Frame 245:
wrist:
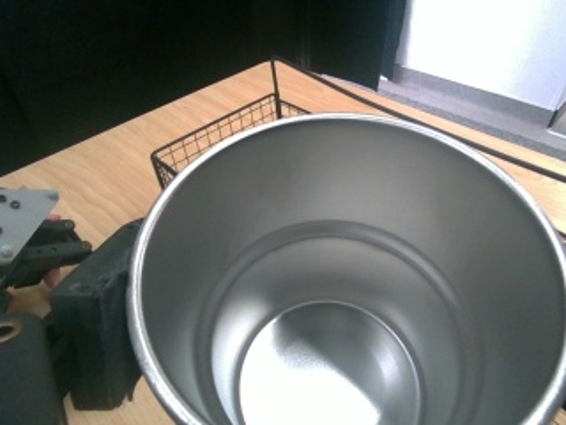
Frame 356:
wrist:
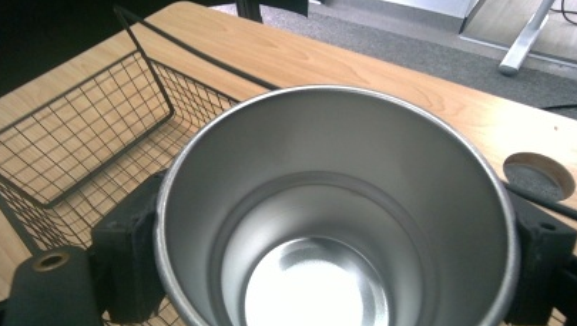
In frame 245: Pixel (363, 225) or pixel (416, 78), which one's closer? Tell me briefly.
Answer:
Pixel (363, 225), it seems.
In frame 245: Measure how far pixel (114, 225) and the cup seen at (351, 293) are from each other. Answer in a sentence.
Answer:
It's about 326 millimetres.
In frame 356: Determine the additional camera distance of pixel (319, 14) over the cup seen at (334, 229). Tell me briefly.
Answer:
1701 millimetres more distance.
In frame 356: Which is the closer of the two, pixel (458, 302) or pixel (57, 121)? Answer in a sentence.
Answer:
Pixel (458, 302) is nearer the lens.
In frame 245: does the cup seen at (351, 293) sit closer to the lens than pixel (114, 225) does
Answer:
yes
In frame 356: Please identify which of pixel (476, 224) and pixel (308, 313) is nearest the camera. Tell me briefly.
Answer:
Looks like pixel (476, 224).
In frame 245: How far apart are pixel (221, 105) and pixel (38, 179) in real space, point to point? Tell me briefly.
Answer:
Approximately 254 millimetres.
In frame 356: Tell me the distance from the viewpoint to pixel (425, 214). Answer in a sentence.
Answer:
The camera is 92 millimetres from pixel (425, 214).
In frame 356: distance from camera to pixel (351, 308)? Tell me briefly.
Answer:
Roughly 102 millimetres from the viewpoint.
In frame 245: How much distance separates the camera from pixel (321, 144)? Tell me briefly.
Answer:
95 millimetres or so.
